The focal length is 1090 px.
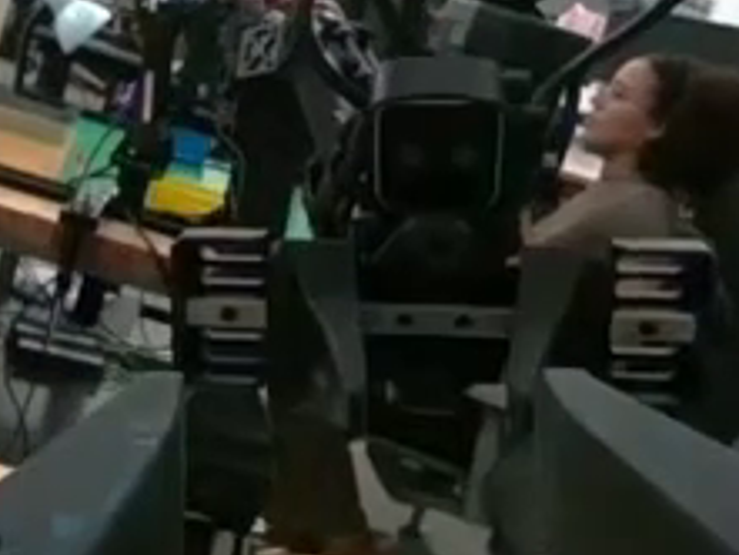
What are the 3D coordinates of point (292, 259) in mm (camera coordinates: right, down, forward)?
(-27, -6, 369)

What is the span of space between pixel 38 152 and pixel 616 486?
6.338ft

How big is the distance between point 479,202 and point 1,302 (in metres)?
2.509

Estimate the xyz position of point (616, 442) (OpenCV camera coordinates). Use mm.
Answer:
(20, 13, 90)

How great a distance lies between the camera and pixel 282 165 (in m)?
0.741

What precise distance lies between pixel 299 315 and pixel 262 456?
359 millimetres

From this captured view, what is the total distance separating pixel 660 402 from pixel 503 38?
0.502 ft

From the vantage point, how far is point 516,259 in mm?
384

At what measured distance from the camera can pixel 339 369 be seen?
0.337 m

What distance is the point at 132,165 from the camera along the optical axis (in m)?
1.864

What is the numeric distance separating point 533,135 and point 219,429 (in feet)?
1.225

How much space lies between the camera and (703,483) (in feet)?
0.273

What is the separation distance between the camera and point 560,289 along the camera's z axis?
362mm

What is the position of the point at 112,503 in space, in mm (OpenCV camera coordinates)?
(-18, 16, 75)

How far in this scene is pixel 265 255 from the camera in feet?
1.226

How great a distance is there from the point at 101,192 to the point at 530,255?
154.0cm

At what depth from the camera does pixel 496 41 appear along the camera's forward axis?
43.1cm

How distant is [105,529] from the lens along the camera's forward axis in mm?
72
